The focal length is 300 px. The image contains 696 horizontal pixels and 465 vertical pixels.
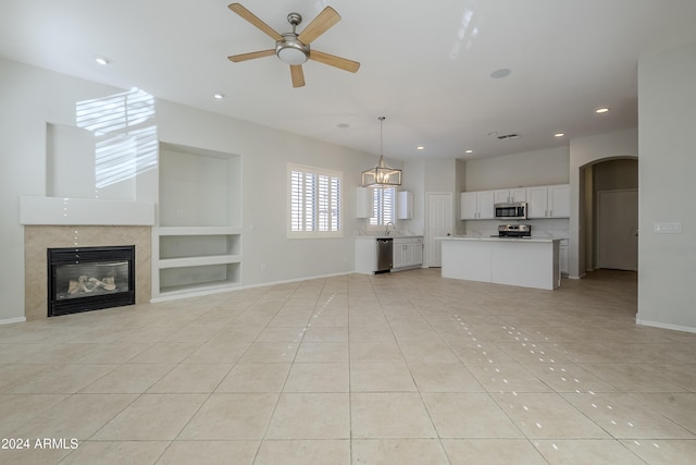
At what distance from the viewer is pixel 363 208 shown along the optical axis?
7730 mm

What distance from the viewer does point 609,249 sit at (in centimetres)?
854

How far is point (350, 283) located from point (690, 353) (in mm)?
4673

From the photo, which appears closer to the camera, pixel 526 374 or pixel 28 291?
pixel 526 374

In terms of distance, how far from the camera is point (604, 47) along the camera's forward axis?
11.1ft

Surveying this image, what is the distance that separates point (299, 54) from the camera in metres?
2.98

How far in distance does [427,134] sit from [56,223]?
21.3 ft

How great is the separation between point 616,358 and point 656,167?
97.7 inches

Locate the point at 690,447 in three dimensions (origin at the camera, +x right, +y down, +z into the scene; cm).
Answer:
(177, 111, 154)

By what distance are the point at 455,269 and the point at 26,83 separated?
7762mm

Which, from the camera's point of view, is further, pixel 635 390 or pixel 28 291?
pixel 28 291

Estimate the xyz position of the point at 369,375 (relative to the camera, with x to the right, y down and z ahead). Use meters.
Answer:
(0.16, 1.10, 2.30)

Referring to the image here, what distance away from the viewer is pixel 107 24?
3.00 metres

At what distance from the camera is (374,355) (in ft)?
8.75

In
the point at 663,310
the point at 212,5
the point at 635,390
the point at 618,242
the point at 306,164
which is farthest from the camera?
the point at 618,242

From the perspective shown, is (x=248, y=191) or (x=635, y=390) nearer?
(x=635, y=390)

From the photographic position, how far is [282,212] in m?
6.32

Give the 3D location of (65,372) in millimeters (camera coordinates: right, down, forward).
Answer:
(-2226, 1107, 2350)

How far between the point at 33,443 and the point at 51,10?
3.62 meters

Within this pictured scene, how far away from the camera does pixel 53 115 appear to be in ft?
13.0

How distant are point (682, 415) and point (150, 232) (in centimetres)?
601

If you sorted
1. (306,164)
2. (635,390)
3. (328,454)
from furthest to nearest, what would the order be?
(306,164), (635,390), (328,454)

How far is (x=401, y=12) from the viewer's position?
2.81 m
